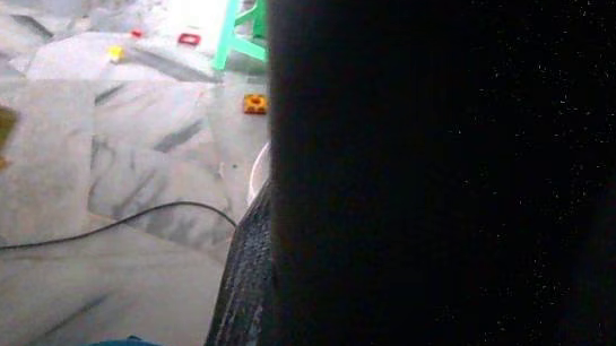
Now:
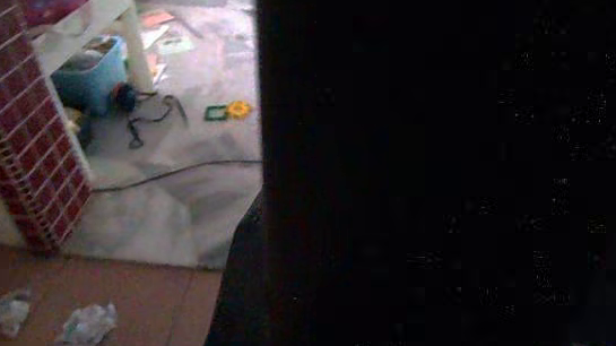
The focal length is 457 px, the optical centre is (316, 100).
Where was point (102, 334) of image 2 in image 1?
out of view
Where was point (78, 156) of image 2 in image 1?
out of view
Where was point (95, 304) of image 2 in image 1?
out of view
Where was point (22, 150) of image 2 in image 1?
out of view
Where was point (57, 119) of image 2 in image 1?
out of view
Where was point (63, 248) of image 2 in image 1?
out of view
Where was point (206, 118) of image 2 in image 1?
out of view
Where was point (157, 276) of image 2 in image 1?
out of view
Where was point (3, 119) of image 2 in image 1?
out of view
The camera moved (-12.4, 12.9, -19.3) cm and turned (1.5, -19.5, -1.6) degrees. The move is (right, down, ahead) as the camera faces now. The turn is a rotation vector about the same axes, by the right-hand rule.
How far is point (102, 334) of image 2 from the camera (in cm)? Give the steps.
Match in image 1: out of view, so can't triangulate
Depth by eye ≈ 80.1 cm
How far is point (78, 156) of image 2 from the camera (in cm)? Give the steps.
Match in image 1: out of view, so can't triangulate
Depth by eye ≈ 102.3 cm
